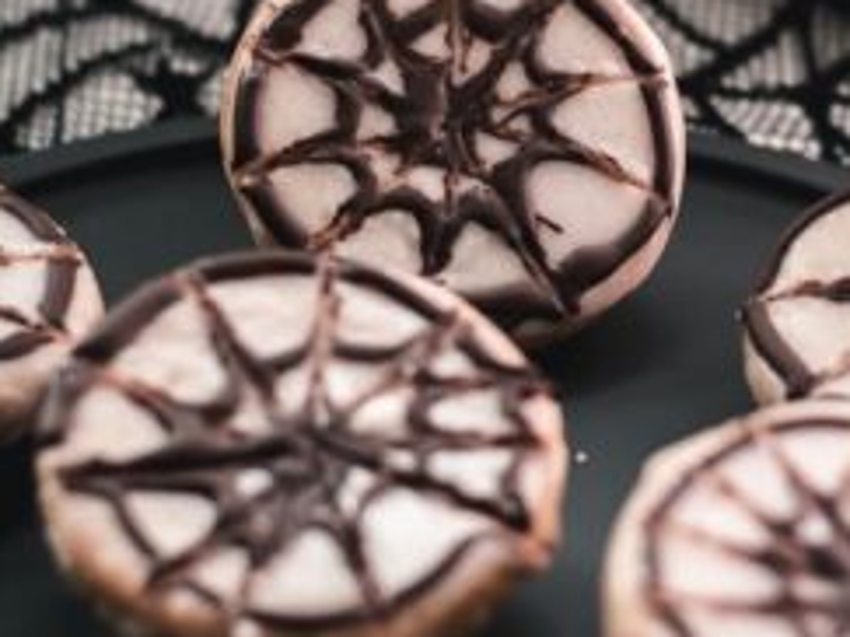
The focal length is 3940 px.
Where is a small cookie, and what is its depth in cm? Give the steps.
Position in the image: (299, 470)
Opposite edges: (40, 456), (557, 477)
Size in pixels = √((557 − 40)² + (477 − 456)²) = 517 px
Physical size ≈ 5.3 cm
Distance from the camera = focal length × physical size / size in pixels = 3940 × 5.3 / 517 = 40.4 cm
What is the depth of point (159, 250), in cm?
47.0
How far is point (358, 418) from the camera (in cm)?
41.0
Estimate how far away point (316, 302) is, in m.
0.42
